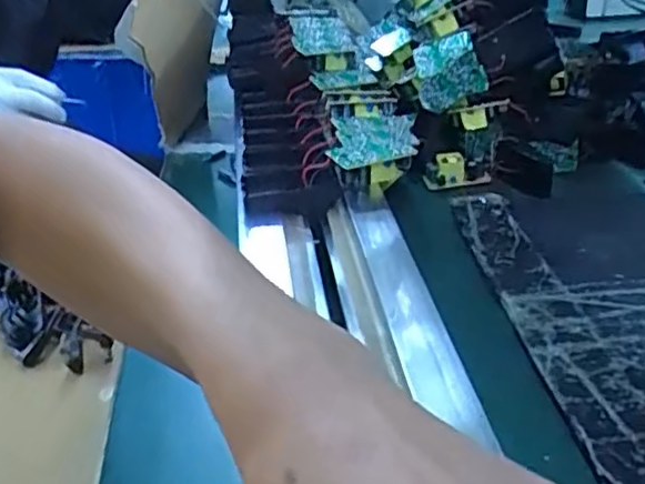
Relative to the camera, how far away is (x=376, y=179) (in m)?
0.57

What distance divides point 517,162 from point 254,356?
1.838ft

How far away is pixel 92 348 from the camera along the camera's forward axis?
20.42 inches

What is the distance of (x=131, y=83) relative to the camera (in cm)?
122.9

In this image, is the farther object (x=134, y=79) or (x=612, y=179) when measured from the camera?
(x=134, y=79)

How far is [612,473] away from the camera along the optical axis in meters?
0.38

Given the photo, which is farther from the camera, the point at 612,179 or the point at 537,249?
the point at 612,179

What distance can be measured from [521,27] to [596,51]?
12.6 cm

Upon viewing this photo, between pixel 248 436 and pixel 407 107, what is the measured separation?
0.65m

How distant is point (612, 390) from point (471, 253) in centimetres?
19.1

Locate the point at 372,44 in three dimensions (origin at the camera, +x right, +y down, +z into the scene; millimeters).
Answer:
(62, -245, 895)

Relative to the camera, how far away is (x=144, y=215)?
29.4 centimetres

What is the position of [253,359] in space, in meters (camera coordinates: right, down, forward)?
(-0.021, 0.036, 0.220)

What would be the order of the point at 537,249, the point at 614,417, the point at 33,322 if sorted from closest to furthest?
1. the point at 614,417
2. the point at 33,322
3. the point at 537,249

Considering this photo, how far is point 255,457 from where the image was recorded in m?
0.20

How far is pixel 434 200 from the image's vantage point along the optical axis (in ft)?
2.30

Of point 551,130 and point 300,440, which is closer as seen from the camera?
point 300,440

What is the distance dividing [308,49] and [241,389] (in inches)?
24.68

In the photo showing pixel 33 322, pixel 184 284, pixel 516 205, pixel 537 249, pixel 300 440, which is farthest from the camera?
pixel 516 205

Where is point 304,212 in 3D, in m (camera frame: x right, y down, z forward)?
(-0.013, -0.022, 0.541)

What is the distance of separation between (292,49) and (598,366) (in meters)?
0.51

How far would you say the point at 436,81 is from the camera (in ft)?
2.47

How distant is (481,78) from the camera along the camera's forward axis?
2.423 ft
